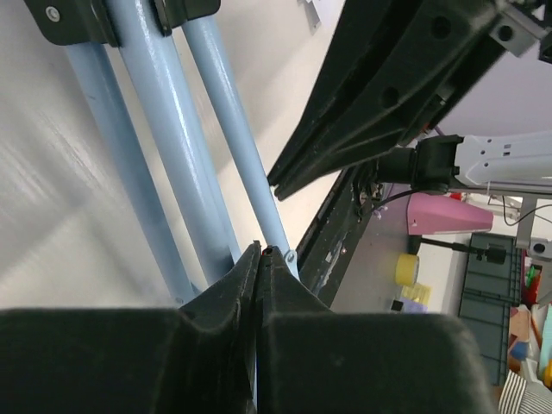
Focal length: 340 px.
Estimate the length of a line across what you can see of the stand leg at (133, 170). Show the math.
Real span ≈ 1.2 cm
Opposite edges: (120, 177), (147, 165)
Apparent span = sqrt((147 - 120)^2 + (177 - 165)^2) = 30 px
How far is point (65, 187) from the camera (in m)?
0.165
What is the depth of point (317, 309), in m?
0.079
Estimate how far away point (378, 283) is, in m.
0.747
